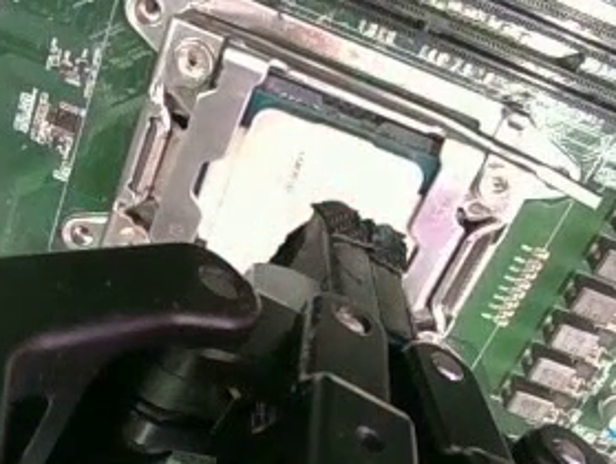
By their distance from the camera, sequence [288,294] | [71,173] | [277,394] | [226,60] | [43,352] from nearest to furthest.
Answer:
1. [43,352]
2. [277,394]
3. [288,294]
4. [226,60]
5. [71,173]

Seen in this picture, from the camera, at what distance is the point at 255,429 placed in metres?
0.105

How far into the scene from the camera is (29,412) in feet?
0.288

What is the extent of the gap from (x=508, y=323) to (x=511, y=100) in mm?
55

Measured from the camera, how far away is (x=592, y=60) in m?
0.182

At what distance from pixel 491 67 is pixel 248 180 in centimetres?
5.6

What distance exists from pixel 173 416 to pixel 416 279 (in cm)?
10.5

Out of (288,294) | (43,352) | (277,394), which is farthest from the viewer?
(288,294)

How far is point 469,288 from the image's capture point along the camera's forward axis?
0.203 meters

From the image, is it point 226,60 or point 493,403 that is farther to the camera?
point 493,403

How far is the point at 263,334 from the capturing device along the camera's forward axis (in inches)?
4.46

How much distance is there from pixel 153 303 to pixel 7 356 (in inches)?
0.87

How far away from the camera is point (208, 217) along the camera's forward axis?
0.196 m

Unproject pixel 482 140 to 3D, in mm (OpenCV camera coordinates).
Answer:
(37, -19, 190)

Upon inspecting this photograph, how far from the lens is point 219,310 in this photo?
0.342ft

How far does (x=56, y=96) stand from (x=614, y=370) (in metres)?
0.147

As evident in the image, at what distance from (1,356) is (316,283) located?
61 millimetres

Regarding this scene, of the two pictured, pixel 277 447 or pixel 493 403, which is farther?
pixel 493 403

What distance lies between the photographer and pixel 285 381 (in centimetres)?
10.6

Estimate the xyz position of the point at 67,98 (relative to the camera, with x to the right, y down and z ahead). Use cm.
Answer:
(-5.3, -2.9, 19.4)

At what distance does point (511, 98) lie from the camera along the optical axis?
0.187 metres

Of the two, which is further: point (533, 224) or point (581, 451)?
point (533, 224)

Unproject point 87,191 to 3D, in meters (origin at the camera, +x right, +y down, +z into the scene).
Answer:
(-0.051, -0.009, 0.203)
